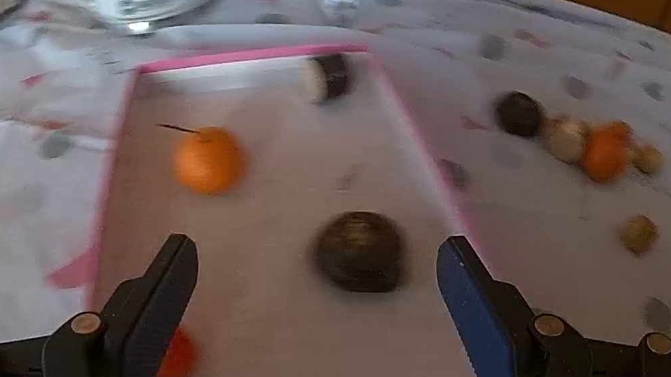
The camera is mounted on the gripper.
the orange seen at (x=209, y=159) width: 4.1 centimeters.
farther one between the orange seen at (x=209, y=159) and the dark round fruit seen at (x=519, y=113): The dark round fruit.
